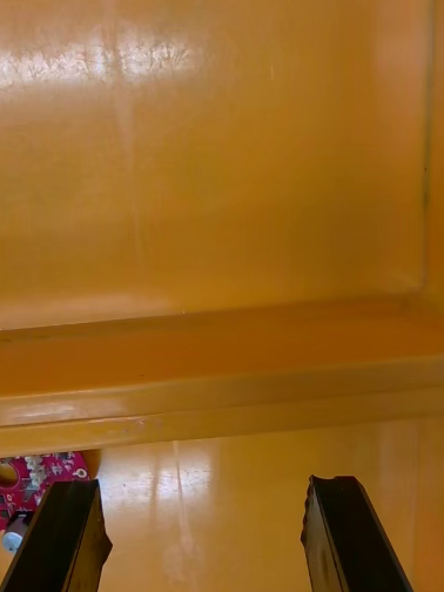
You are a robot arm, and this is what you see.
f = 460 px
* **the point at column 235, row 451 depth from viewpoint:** 28 centimeters
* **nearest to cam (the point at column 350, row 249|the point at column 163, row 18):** the point at column 163, row 18
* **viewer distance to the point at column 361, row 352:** 20 centimeters
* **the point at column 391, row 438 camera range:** 29 centimeters
